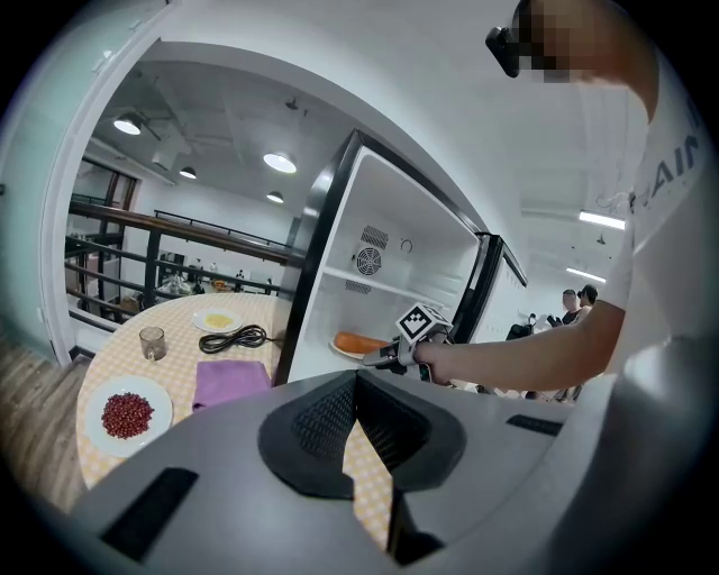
(1) The point at (229, 199) or the point at (207, 234): which one is nearer the camera?
Solution: That would be the point at (207, 234).
(2) How far from the point at (478, 337) is the point at (476, 325)?
Solution: My estimate is 54 mm.
(3) Camera-wise, the point at (476, 325) or the point at (484, 183), which is closer?
Solution: The point at (476, 325) is nearer.
(4) Report the depth value at the point at (385, 239).
Solution: It's roughly 492 mm from the lens.
(5) Please report the distance between the lens and the point at (478, 337).
Solution: About 403 mm.
(6) Calculate the distance from the point at (207, 234) to the point at (385, 239).
Solution: Best guess: 901 mm.
